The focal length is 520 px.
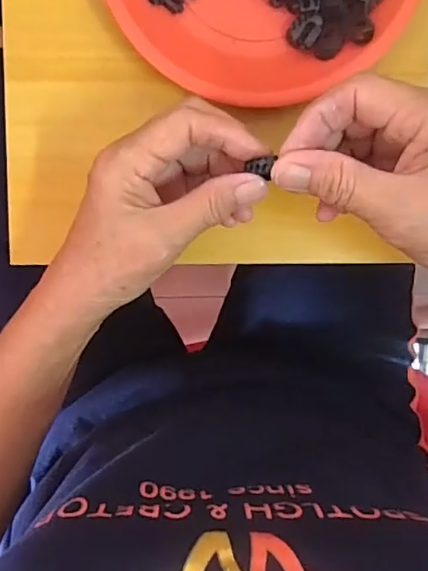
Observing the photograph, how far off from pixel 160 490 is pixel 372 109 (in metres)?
0.201

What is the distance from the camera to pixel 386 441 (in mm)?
381

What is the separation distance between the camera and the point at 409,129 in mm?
232

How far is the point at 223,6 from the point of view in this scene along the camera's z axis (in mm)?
329

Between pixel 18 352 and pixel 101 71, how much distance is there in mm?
187

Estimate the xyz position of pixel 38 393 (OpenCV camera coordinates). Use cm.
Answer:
(-10.2, 6.2, 29.6)

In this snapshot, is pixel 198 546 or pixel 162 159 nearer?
pixel 198 546

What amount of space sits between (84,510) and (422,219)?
0.634ft

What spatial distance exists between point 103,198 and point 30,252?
113 mm

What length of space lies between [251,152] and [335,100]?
46mm

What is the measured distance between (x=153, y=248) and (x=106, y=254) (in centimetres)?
2.4

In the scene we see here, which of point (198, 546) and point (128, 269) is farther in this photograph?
point (128, 269)

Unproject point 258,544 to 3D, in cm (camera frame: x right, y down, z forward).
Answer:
(1.6, 9.7, 20.1)

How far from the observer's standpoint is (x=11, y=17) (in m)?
0.316

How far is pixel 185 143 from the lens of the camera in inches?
10.03

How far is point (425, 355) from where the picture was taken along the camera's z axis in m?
0.726

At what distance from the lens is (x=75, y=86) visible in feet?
1.082

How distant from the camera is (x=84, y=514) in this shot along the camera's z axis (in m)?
0.221

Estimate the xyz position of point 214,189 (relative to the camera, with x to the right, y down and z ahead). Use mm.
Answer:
(-1, -49, 265)

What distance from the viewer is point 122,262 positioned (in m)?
0.261
